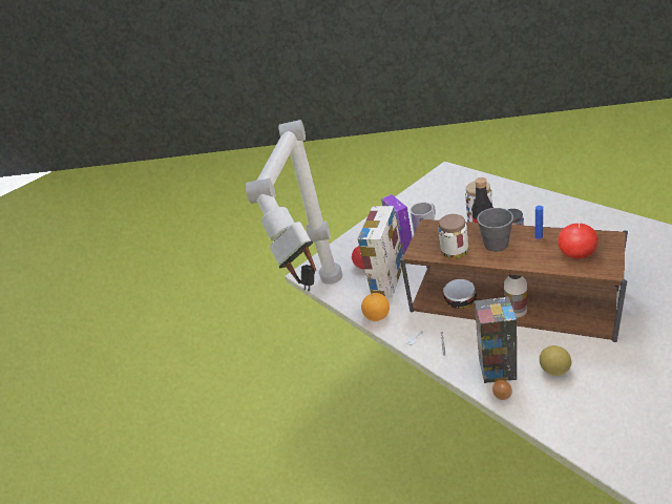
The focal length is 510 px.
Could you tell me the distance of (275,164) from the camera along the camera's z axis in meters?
1.26

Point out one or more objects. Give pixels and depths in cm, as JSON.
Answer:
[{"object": "box", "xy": [381, 250], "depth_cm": 134.4}, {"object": "bottle", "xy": [517, 293], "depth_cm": 122.3}, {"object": "can", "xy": [460, 293], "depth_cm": 133.3}, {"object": "cup", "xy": [496, 235], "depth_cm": 118.4}]

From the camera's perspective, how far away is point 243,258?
2.91m

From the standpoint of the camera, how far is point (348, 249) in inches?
65.89

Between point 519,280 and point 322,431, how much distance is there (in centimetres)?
104.6

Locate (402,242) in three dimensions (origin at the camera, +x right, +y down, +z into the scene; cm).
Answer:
(20.4, -3.1, 155.3)

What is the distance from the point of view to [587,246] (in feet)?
3.60

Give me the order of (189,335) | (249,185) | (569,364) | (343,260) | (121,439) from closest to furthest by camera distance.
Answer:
(569,364) < (249,185) < (343,260) < (121,439) < (189,335)

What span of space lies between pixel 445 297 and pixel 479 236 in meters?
0.19

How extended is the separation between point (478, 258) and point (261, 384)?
1.27 meters

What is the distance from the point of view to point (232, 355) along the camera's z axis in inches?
91.67

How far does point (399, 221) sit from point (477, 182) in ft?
0.82

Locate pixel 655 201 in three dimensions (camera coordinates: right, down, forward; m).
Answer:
(1.584, -0.252, 2.514)

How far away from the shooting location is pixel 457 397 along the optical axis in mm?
1898

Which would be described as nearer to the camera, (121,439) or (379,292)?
(379,292)

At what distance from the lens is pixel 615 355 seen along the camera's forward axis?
1.14m

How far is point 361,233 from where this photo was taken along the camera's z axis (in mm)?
1358

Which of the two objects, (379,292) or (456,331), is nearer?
(456,331)
